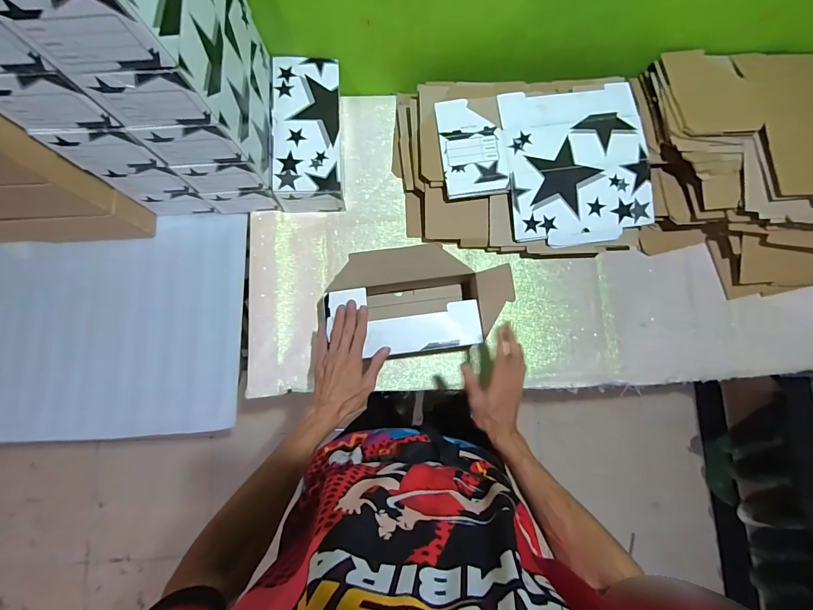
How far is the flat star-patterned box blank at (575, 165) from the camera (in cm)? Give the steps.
Endpoints: (568, 92), (587, 244)
Actual size ≈ 29.0 cm
Size in the image = √((587 − 568)² + (244 − 92)²) = 153 px
Focal length ≈ 380 px
Depth = focal length × actual size ÷ size in the image = 380 × 29.0 ÷ 153 = 72.0 cm
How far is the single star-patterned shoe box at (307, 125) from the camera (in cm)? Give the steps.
Endpoints: (305, 57), (307, 211)
Actual size ≈ 29.8 cm
Size in the image = √((307 − 305)² + (211 − 57)²) = 154 px
Depth = focal length × actual size ÷ size in the image = 380 × 29.8 ÷ 154 = 73.5 cm
